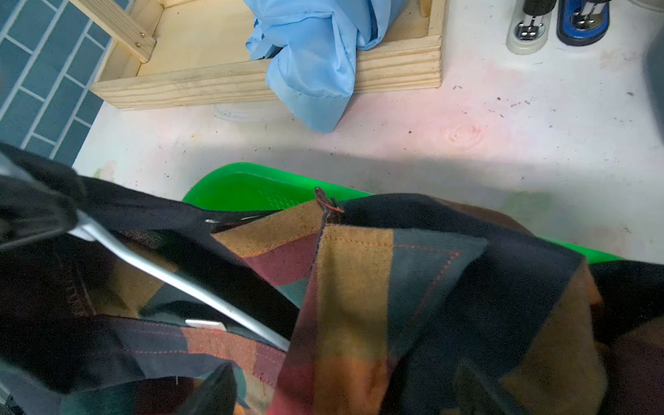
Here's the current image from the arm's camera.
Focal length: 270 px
Comparing the surface at x=445, y=395 with the surface at x=425, y=83, the nearer to the camera is the surface at x=445, y=395.
The surface at x=372, y=291 lies at roughly 103mm from the camera.
In the real scene, the surface at x=78, y=85 and the surface at x=86, y=89 are separated by 12mm, point to point.
Between the surface at x=86, y=89 and the surface at x=267, y=55, the one more in the foreground is the surface at x=267, y=55.
Measured in 3D, the distance from the surface at x=267, y=55 to the surface at x=425, y=83 is 197mm.
